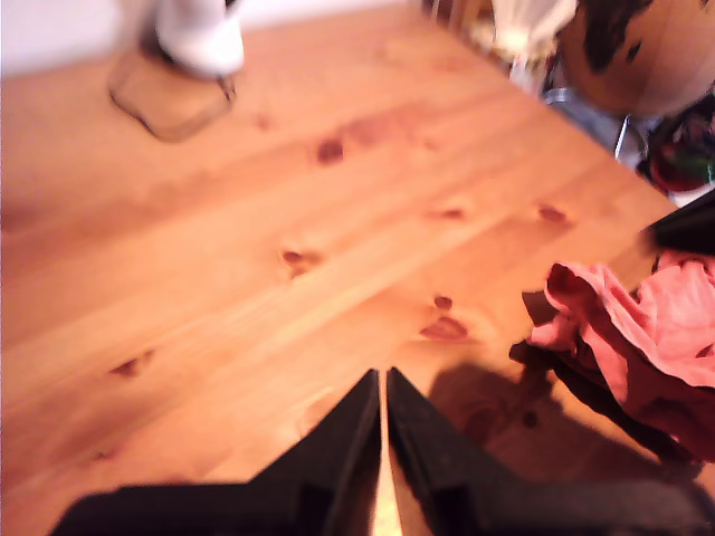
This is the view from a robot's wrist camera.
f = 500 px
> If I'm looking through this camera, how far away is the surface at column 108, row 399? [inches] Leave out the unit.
12.5
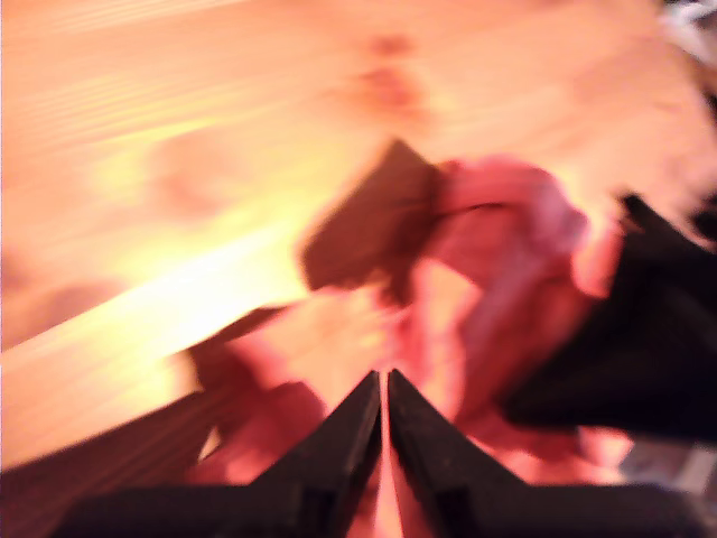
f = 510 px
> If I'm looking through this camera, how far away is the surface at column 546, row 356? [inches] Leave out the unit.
8.2
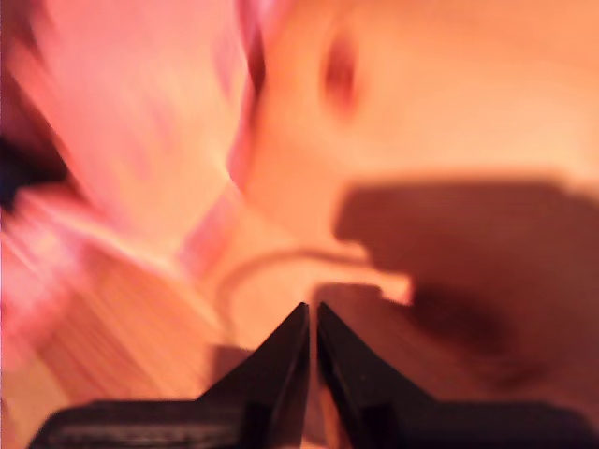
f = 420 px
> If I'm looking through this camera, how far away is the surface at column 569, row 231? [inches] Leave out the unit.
5.6
